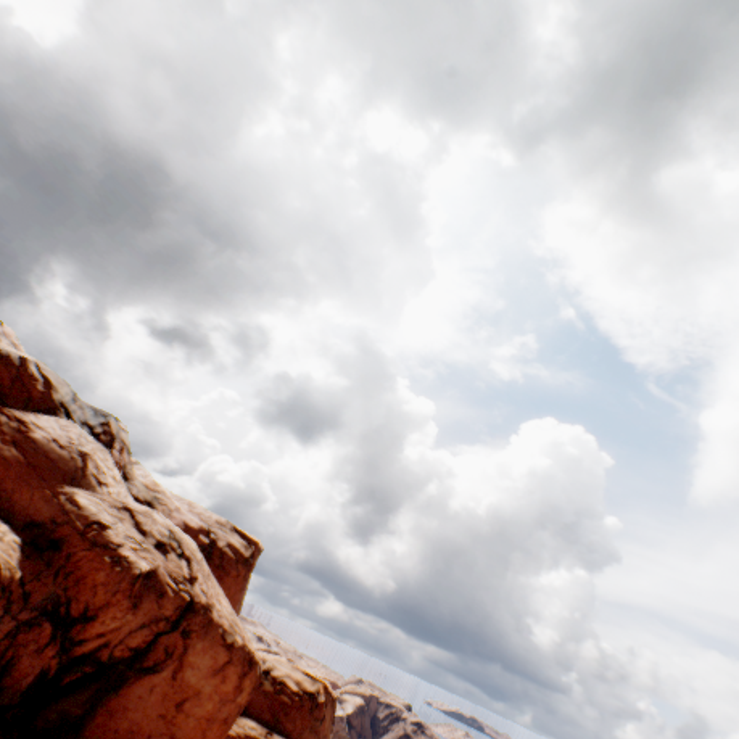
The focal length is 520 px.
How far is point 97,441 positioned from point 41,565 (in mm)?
9061

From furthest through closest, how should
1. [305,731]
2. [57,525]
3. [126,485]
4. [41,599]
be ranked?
1. [305,731]
2. [126,485]
3. [57,525]
4. [41,599]

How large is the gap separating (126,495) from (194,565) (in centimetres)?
589

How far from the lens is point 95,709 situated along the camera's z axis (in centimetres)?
2700

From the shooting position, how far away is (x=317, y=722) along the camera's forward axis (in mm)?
49751

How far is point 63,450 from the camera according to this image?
2976cm

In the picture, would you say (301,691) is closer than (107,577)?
No

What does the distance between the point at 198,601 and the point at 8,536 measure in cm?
1083

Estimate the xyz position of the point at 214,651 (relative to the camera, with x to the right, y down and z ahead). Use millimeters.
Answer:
(-8715, 16365, 31245)

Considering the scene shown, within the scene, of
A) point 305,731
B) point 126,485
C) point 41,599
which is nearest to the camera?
point 41,599

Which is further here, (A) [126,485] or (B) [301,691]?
(B) [301,691]

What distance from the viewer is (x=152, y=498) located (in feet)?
121

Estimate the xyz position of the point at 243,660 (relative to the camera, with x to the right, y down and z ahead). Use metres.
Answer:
(-7.42, 17.85, 32.76)

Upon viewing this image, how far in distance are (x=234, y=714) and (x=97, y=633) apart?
11.5 metres

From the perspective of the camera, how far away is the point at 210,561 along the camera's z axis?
38.7 metres

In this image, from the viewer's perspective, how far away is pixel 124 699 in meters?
27.8

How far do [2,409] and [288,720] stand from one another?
3628 cm

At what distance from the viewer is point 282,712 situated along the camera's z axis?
47.2 metres

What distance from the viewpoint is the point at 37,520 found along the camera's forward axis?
2632 cm

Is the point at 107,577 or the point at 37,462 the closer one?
the point at 107,577

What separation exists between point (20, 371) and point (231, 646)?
20039 mm

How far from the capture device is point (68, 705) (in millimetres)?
26464

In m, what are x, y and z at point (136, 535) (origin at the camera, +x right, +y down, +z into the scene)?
(-12.57, 9.13, 29.98)
